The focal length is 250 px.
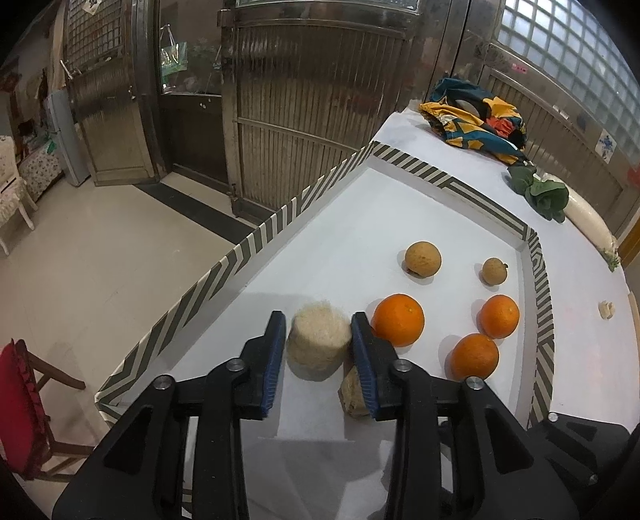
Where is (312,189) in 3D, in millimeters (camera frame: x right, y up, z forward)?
(-3, 53, 179)

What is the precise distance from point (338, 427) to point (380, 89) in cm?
77.7

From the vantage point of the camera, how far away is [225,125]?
0.920 metres

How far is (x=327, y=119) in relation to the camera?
0.736 metres

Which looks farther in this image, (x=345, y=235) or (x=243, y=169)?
(x=243, y=169)

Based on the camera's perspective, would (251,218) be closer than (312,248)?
No

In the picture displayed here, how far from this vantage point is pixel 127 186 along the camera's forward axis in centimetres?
143.7

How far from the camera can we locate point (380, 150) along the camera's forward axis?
25.6 centimetres

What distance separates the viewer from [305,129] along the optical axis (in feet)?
2.618

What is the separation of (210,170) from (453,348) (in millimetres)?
1571

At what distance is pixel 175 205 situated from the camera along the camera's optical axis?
1336 millimetres

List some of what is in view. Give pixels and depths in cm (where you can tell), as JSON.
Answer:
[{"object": "red-cushioned chair", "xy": [19, 408]}, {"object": "colourful cloth", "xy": [475, 120], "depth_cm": 37.4}, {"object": "small pale scrap", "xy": [606, 310]}, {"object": "white radish", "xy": [588, 216]}]

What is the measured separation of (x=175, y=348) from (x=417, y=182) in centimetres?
27.6

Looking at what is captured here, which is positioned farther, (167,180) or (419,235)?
(167,180)

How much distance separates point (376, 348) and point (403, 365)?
1.5 centimetres

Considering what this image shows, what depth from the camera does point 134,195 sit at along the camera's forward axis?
137.1cm

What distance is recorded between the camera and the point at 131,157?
50.94 inches

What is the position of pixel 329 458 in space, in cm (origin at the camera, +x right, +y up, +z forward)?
(0.7, -10.3, 9.8)
